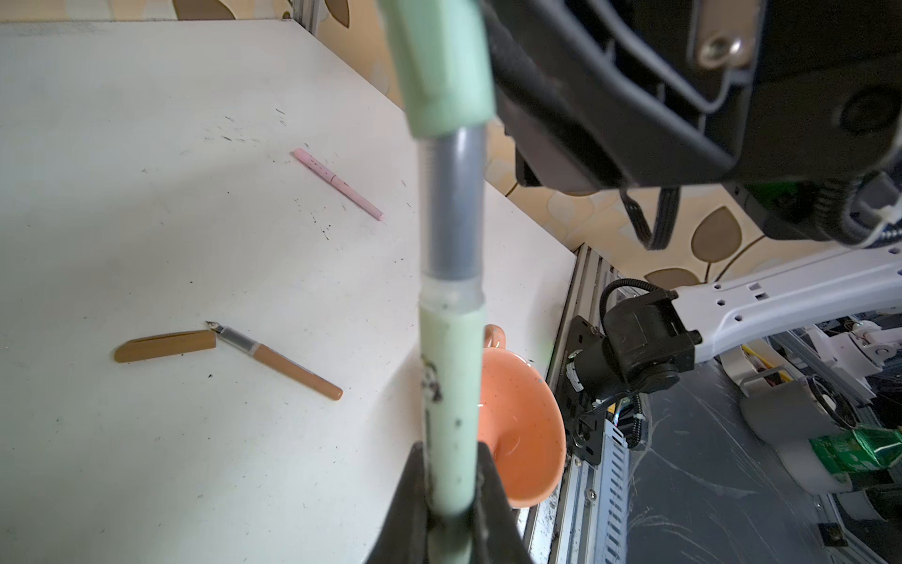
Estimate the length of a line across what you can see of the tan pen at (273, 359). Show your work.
True size ≈ 12.8 cm
Edge pixels: (206, 322), (339, 397)
Apparent size = sqrt((339 - 206)^2 + (397 - 322)^2) = 153 px
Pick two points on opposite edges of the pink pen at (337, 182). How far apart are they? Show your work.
True size ≈ 14.0 cm
Edge pixels: (295, 150), (382, 217)
Apparent size = sqrt((382 - 295)^2 + (217 - 150)^2) = 110 px
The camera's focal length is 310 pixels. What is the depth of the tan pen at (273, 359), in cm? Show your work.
Distance from the camera = focal length * true size / apparent size = 310 * 12.8 / 153 = 25.9 cm
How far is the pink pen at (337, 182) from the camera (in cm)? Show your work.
Distance from the camera = focal length * true size / apparent size = 310 * 14.0 / 110 = 39.5 cm
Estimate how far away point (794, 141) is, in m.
0.069
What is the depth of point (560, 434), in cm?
27.8
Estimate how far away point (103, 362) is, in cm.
22.5
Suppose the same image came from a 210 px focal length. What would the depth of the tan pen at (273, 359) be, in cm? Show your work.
Distance from the camera = focal length * true size / apparent size = 210 * 12.8 / 153 = 17.6 cm
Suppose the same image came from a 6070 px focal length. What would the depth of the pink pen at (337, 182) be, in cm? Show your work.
Distance from the camera = focal length * true size / apparent size = 6070 * 14.0 / 110 = 772.5 cm
